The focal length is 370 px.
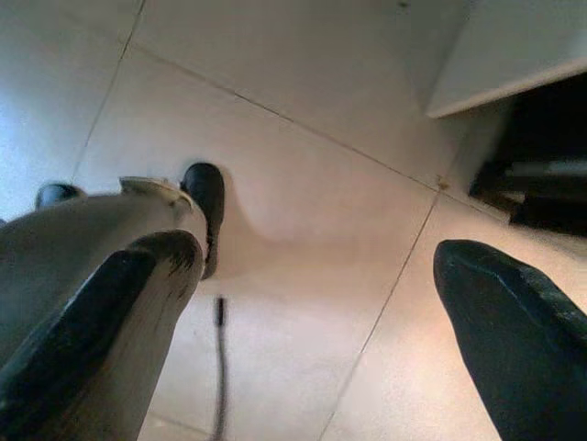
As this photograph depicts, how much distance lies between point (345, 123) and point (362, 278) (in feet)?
0.845

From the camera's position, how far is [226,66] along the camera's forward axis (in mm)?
567

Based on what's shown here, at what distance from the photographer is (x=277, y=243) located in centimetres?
60.8

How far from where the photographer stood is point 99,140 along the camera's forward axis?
1.907ft

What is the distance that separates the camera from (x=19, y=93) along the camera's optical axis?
57.4 centimetres

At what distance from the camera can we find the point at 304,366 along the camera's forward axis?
2.123 ft

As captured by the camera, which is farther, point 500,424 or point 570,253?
point 570,253

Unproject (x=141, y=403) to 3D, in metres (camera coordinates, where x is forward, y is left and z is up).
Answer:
(0.075, 0.031, -0.038)

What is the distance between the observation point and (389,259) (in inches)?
24.56

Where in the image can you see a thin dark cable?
(221, 358)

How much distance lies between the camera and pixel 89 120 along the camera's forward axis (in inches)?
22.78

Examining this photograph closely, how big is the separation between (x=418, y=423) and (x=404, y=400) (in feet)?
0.189

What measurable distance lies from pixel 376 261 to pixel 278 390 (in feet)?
0.922

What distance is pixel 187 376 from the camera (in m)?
0.630

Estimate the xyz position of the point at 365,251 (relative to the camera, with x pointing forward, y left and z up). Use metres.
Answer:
(0.620, -0.120, -0.058)

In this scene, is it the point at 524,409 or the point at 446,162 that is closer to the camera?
the point at 524,409

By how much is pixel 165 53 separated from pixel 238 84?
121mm

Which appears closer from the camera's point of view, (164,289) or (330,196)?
(164,289)
